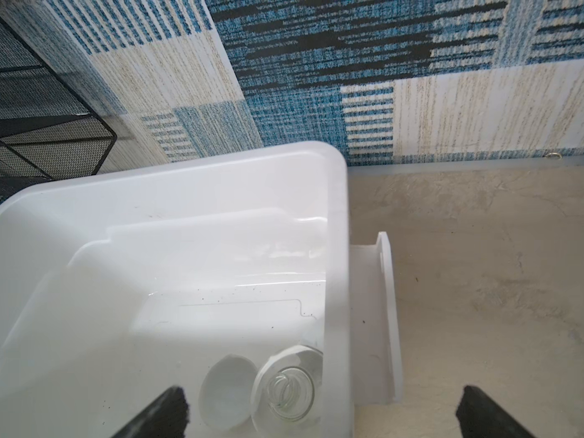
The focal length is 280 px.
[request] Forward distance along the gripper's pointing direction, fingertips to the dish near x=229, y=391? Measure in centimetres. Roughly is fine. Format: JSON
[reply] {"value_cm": 13}
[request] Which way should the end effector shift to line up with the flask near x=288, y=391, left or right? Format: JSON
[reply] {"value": "left"}
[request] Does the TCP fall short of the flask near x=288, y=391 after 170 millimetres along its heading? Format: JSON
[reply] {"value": false}
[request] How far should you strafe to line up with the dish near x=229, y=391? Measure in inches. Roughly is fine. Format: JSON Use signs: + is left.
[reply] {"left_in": 4}
